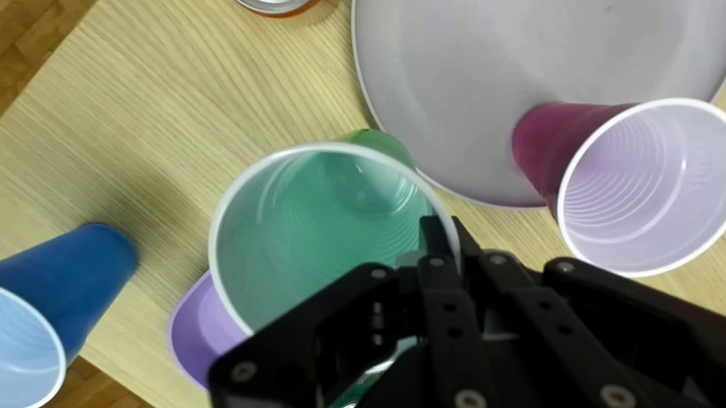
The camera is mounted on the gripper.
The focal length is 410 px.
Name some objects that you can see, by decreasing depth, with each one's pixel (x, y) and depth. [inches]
1. purple plastic bowl: [201, 330]; 14.4 in
2. gray plate: [452, 80]; 11.7 in
3. blue plastic cup: [53, 292]; 9.5 in

